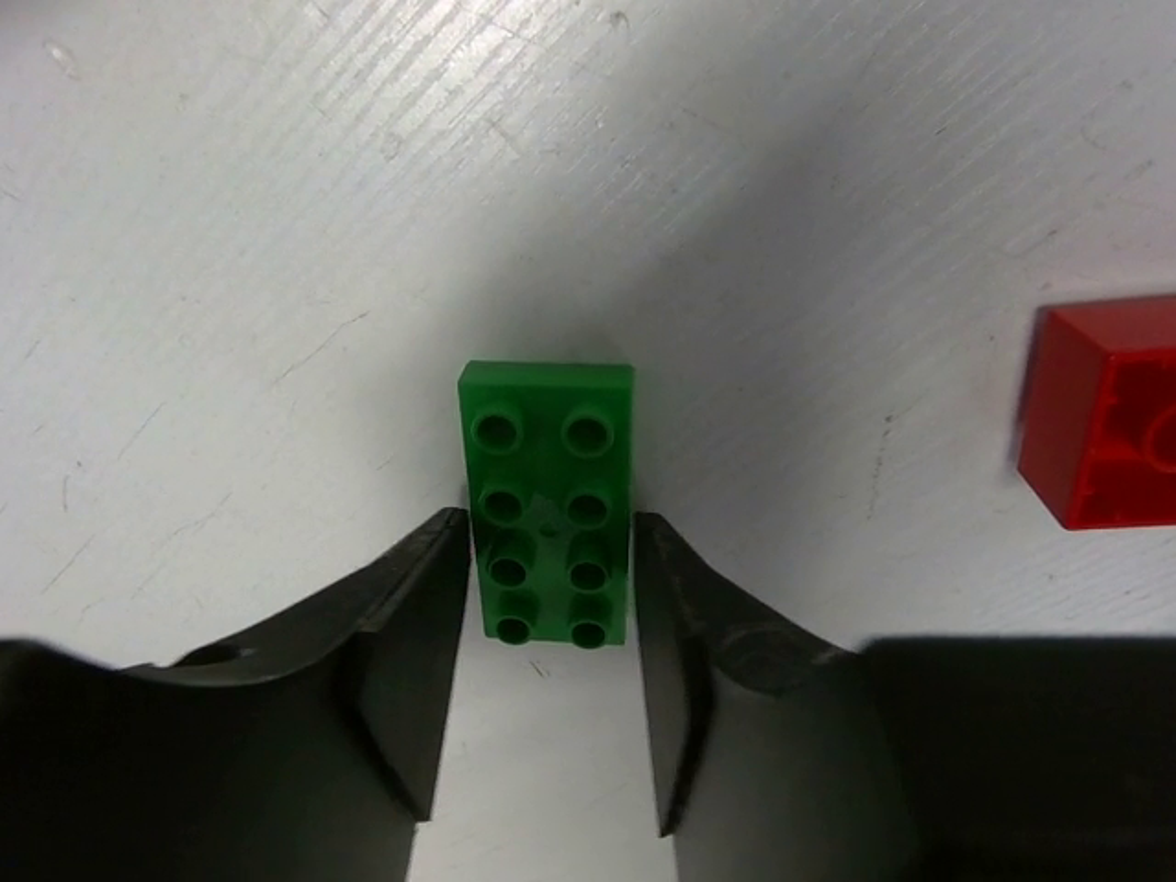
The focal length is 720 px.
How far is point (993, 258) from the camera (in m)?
0.118
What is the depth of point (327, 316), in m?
0.135
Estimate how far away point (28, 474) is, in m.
0.161
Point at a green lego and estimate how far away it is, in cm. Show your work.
Location: (546, 502)
Edge pixels: (472, 504), (631, 506)
Span in pixels = sqrt((631 - 472)**2 + (506 - 504)**2) = 159 px
Physical span ~ 3.0 cm
Distance = focal length * physical span / span in pixels = 720 * 3.0 / 159 = 13.6 cm
